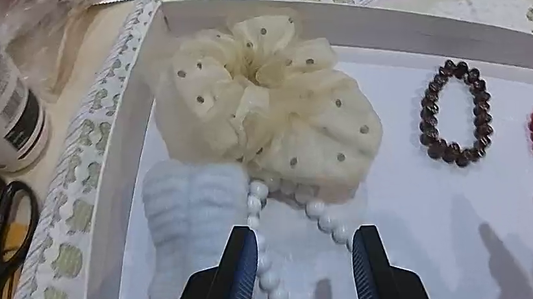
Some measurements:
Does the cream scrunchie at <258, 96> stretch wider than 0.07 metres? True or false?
true
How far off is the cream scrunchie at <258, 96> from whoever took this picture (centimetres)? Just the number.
19.0
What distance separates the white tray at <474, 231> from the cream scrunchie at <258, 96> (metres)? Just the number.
0.140
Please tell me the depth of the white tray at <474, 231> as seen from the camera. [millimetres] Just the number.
207
